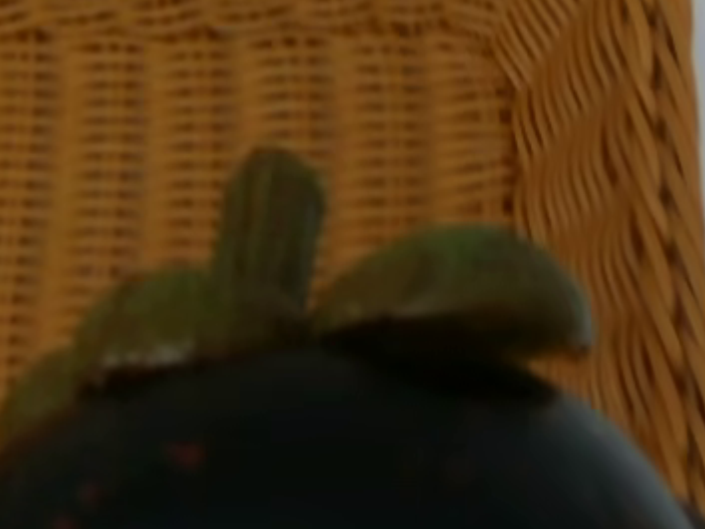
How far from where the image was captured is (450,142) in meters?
0.310

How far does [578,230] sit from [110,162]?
120 millimetres

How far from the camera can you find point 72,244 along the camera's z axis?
0.305 metres

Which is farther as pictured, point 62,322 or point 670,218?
point 62,322

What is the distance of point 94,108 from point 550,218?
12.2cm

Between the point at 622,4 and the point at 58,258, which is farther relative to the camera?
the point at 58,258

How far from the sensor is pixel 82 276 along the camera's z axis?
0.997 ft

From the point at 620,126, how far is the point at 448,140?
57 millimetres

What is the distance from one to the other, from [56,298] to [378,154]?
9.0 centimetres

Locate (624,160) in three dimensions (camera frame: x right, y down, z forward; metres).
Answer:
(0.057, -0.022, 0.260)

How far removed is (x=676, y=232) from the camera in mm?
247

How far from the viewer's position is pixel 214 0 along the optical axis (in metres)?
0.310

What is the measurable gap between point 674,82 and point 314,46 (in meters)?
0.101

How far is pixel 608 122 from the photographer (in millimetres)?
267

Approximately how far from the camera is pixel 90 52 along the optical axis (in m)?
0.320

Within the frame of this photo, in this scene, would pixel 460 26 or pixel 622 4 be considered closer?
pixel 622 4

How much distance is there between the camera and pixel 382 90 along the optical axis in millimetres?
313

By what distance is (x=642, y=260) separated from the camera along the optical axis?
0.253 meters

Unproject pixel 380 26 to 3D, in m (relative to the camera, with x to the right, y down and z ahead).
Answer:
(0.007, -0.062, 0.317)

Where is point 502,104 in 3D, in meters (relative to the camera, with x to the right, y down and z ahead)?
(0.038, -0.041, 0.310)

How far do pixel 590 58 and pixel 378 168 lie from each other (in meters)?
0.061
